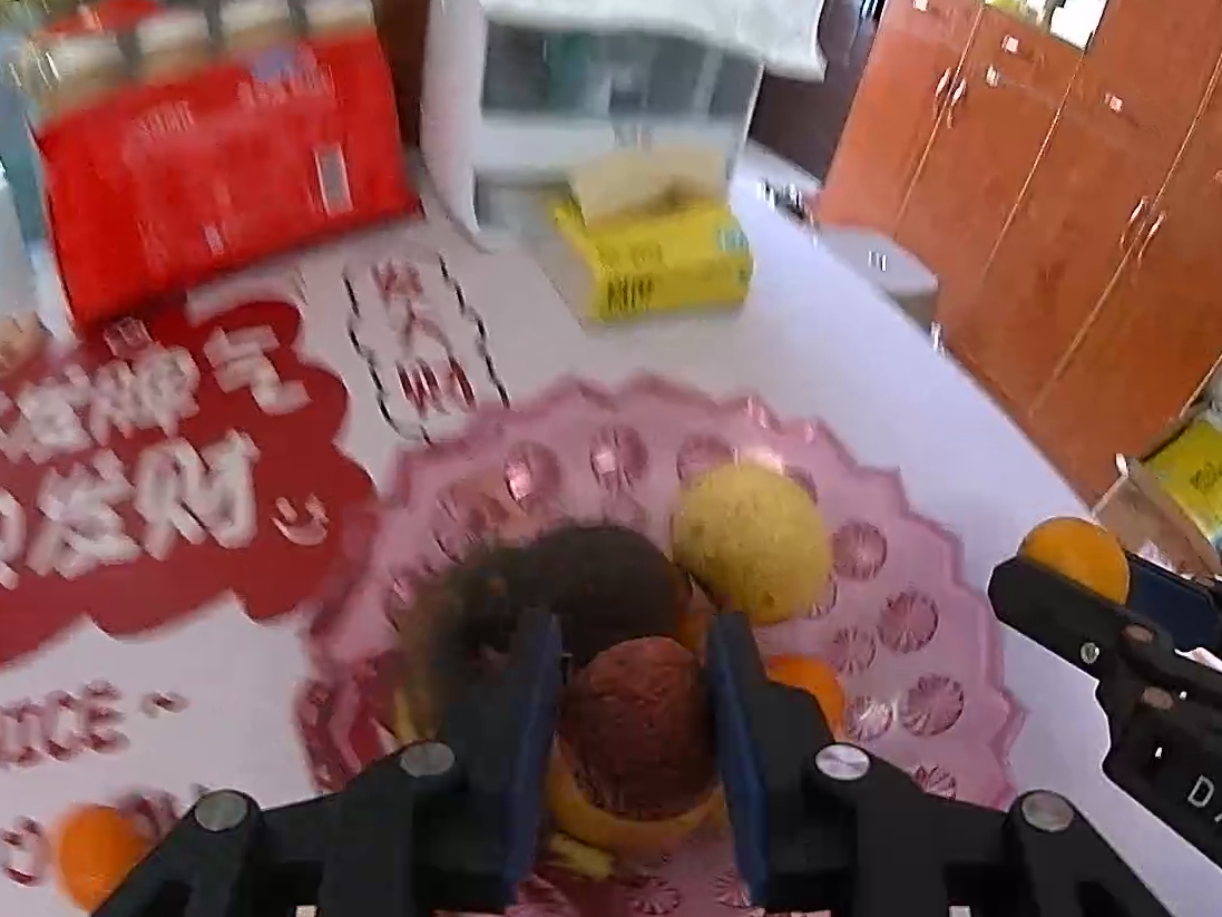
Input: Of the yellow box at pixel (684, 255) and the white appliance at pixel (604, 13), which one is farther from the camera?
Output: yellow box
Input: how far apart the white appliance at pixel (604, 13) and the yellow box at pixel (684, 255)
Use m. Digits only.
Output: 0.18
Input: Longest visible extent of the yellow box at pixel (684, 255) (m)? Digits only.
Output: 0.15
